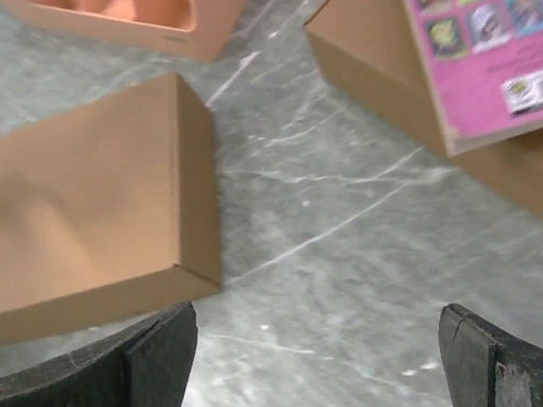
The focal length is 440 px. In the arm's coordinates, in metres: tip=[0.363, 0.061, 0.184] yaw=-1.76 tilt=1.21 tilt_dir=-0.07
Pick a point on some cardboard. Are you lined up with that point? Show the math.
Cardboard: at (361, 40)
Spot straight below the gripper: (403, 355)
Gap right in the image: about -0.012 m
Gap up in the image: about 0.225 m
Image right, in the arm's axes = (cos(yaw), sin(yaw)) = (cos(-1.76), sin(-1.76)) = (-0.188, -0.982)
Image up, in the arm's axes = (-sin(yaw), cos(yaw)) = (0.982, -0.188)
Move = gap right * image right + gap up * image up = -0.012 * (-0.188, -0.982) + 0.225 * (0.982, -0.188) = (0.223, -0.031) m
New position = tip + move = (0.363, 0.061) + (0.223, -0.031) = (0.586, 0.030) m
Distance to move = sqrt(0.223^2 + (-0.031)^2) = 0.225 m
Lined up (within 0.02 m)? 0.225 >= 0.02, so no
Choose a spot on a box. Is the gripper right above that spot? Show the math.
Box: at (95, 227)
Spot straight below the gripper: (403, 355)
Gap right in the image: about -0.228 m
Gap up in the image: about 0.097 m
Image right, in the arm's axes = (cos(yaw), sin(yaw)) = (cos(-1.76), sin(-1.76)) = (-0.188, -0.982)
Image up, in the arm's axes = (-sin(yaw), cos(yaw)) = (0.982, -0.188)
Move = gap right * image right + gap up * image up = -0.228 * (-0.188, -0.982) + 0.097 * (0.982, -0.188) = (0.138, 0.206) m
New position = tip + move = (0.363, 0.061) + (0.138, 0.206) = (0.501, 0.267) m
Distance to move = sqrt(0.138^2 + 0.206^2) = 0.248 m
Lined up (within 0.02 m)? 0.248 >= 0.02, so no
